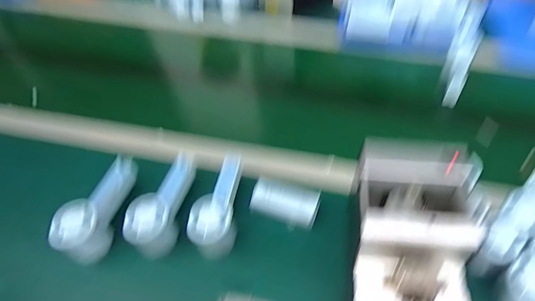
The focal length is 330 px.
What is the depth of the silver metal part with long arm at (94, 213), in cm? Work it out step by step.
Opposite edges: (120, 154), (79, 263)
Physical span ≈ 17.3 cm
Span in the image = √((120 - 79)² + (263 - 154)²) = 116 px
Depth = focal length · physical span / span in the image = 330 · 17.3 / 116 = 49.2 cm
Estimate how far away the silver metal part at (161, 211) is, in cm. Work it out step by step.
Opposite edges: (181, 153), (151, 258)
Physical span ≈ 16.4 cm
Span in the image = √((181 - 151)² + (258 - 153)²) = 109 px
Depth = focal length · physical span / span in the image = 330 · 16.4 / 109 = 49.7 cm
